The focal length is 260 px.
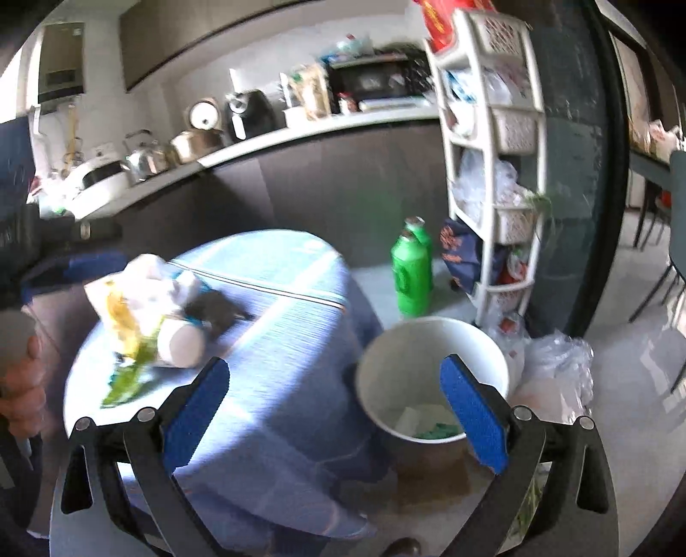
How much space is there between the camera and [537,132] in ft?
1.558

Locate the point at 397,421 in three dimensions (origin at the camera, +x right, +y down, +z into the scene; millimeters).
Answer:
(114, 251, 444)

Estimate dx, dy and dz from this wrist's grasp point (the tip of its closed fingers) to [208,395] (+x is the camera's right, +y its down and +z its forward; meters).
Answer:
(-0.050, 0.004, -0.044)

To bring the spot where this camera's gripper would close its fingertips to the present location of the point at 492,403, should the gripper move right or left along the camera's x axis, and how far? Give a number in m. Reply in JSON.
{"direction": "right", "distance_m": 0.050}

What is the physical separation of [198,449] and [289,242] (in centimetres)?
38.5

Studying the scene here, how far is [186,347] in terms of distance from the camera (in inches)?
9.82

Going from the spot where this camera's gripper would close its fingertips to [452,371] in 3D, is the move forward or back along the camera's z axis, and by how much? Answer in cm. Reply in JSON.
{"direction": "back", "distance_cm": 3.2}

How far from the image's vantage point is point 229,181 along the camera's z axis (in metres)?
1.127

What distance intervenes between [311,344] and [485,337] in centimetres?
23.7

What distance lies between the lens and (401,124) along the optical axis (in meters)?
0.938

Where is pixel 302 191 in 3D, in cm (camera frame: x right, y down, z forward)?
(-15.5, -44.3, 113.9)

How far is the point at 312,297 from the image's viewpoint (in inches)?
12.57

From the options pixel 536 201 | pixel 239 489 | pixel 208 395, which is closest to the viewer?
pixel 208 395

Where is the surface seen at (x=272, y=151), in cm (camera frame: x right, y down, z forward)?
(-28.5, -61.4, 104.8)

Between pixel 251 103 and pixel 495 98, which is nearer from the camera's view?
pixel 495 98

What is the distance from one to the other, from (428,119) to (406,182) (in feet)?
1.025

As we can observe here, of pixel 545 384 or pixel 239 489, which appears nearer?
pixel 239 489

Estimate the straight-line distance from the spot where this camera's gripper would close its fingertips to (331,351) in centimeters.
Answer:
13.0

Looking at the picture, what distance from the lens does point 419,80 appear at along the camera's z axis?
957mm

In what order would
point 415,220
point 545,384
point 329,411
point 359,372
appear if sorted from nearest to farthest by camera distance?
point 329,411 < point 359,372 < point 545,384 < point 415,220

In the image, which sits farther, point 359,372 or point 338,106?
point 338,106

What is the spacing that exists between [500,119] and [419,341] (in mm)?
597

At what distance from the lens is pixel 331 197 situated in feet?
3.760

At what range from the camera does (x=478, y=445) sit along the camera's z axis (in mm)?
67

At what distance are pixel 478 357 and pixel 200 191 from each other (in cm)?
129.8

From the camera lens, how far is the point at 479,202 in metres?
0.725

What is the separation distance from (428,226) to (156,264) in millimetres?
1129
